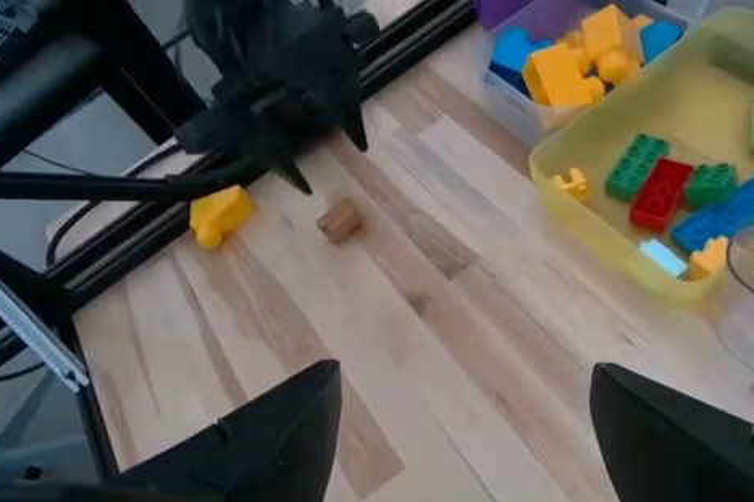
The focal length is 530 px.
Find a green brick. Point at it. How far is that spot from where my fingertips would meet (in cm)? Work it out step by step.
Where the fingertips would meet: pixel (469, 381), depth ≈ 10.9 cm
Green brick: pixel (649, 147), depth ≈ 48.5 cm
Forward = object depth - fingertip depth = 48.5 - 10.9 = 37.6 cm
Right of the fingertips ≈ 20.4 cm
Down from the fingertips ≈ -15.3 cm
Straight-line distance = √(forward² + right² + down²) = √(37.6² + 20.4² + (-15.3)²) = 45.4 cm
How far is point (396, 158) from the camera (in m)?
0.60
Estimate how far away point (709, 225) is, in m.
0.44
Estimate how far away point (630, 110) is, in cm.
49.9
